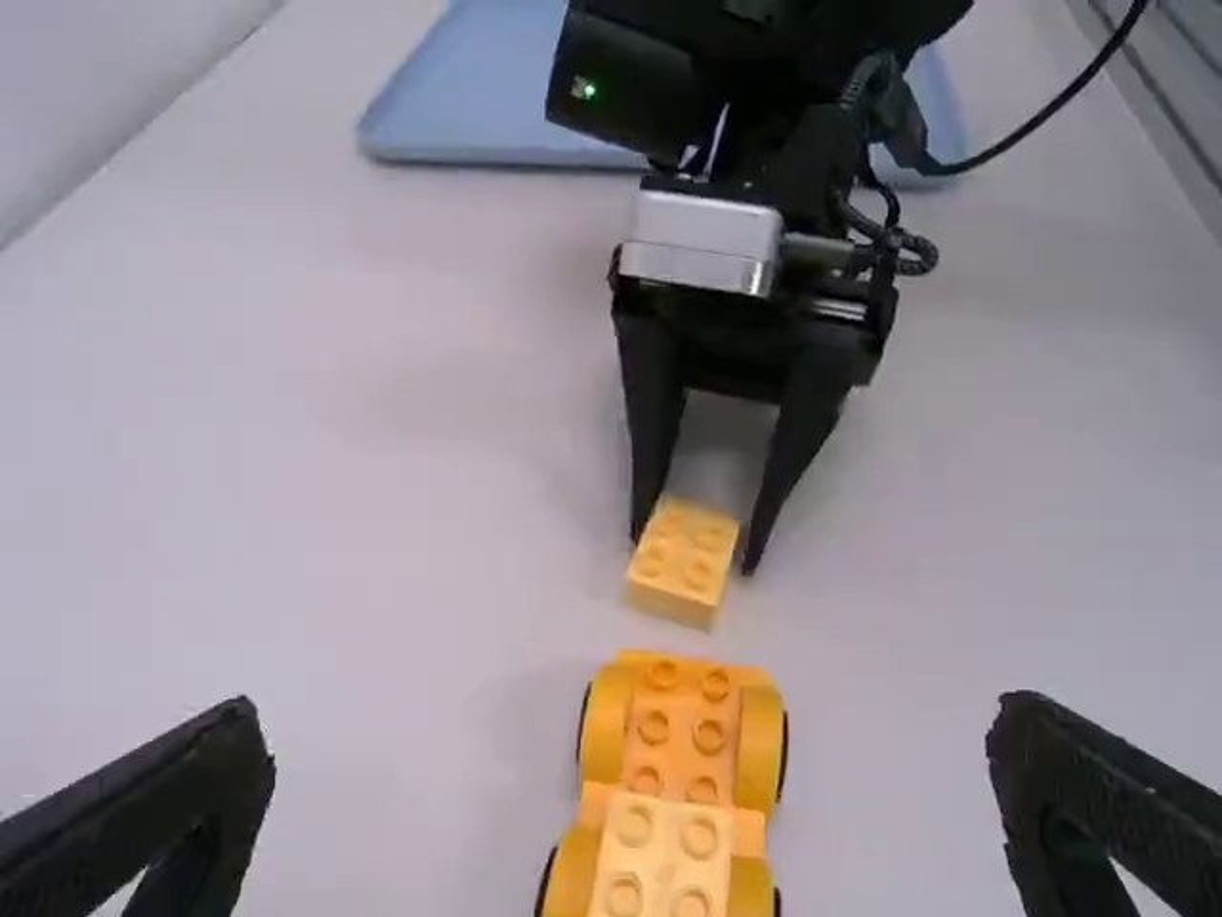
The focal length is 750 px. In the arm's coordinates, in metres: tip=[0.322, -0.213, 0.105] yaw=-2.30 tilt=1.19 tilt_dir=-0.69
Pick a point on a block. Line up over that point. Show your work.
Block: pixel (684, 549)
Spot straight below the gripper: (668, 911)
Offset right in the picture: about 0.009 m
Offset up in the picture: about 0.114 m
Picture right, in the arm's axes = (cos(yaw), sin(yaw)) = (cos(-2.30), sin(-2.30)) = (-0.666, -0.746)
Picture up, in the arm's axes = (-sin(yaw), cos(yaw)) = (0.746, -0.666)
Move = offset right * picture right + offset up * picture up = 0.009 * (-0.666, -0.746) + 0.114 * (0.746, -0.666) = (0.079, -0.083) m
Goal = tip + move = (0.322, -0.213) + (0.079, -0.083) = (0.401, -0.296) m
Length of the move = sqrt(0.079^2 + (-0.083)^2) = 0.115 m
Lined up before the move (within 0.02 m)? 0.115 >= 0.02, so no
